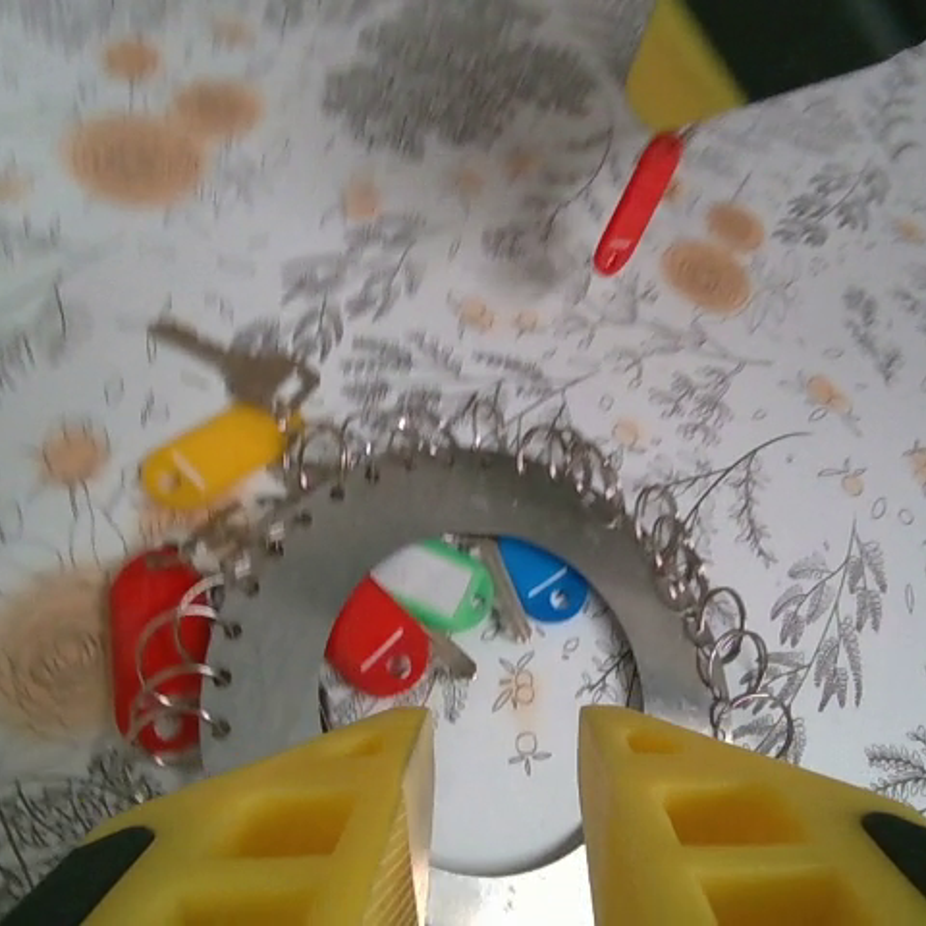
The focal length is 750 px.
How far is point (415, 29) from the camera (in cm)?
34.5
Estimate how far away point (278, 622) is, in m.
0.186
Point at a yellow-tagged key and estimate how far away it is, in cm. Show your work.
Pixel: (217, 454)
Edge pixels: (151, 499), (278, 426)
Apparent size = √((278 - 151)² + (499 - 426)²) = 146 px
True size ≈ 4.0 cm
Depth = focal length × true size / apparent size = 750 × 4.0 / 146 = 20.5 cm
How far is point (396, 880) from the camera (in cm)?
7.0
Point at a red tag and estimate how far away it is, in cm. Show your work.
Pixel: (161, 647)
Edge pixels: (160, 550), (160, 759)
Apparent size = 759 - 550 = 209 px
True size ≈ 5.0 cm
Depth = focal length × true size / apparent size = 750 × 5.0 / 209 = 17.9 cm
